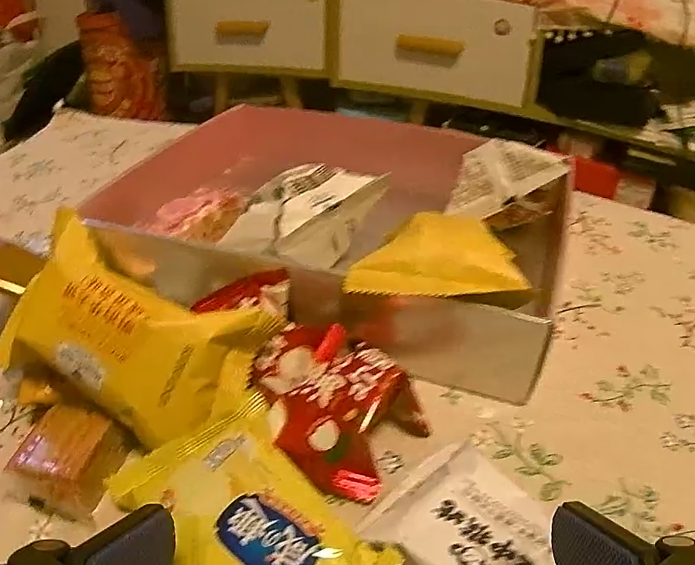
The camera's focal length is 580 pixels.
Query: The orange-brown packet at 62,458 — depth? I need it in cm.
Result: In this image, the depth of the orange-brown packet at 62,458 is roughly 18.7 cm.
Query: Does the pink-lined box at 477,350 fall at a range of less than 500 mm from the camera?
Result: yes
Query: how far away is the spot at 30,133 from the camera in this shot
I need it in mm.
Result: Relative to the camera, the spot at 30,133 sits at a depth of 1524 mm.
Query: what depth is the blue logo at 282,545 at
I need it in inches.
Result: From where the picture was taken, the blue logo at 282,545 is about 6.2 in away.
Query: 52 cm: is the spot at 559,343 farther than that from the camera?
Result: no
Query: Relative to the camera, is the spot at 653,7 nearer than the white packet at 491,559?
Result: no
